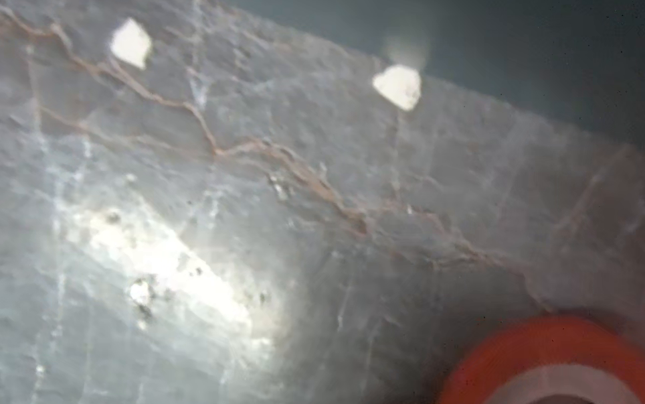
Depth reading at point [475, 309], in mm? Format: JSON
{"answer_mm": 89}
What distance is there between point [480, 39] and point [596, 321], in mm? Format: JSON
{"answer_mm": 60}
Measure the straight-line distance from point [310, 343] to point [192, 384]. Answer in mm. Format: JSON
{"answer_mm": 25}
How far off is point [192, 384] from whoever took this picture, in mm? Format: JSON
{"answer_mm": 100}
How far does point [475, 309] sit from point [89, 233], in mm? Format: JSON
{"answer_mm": 76}
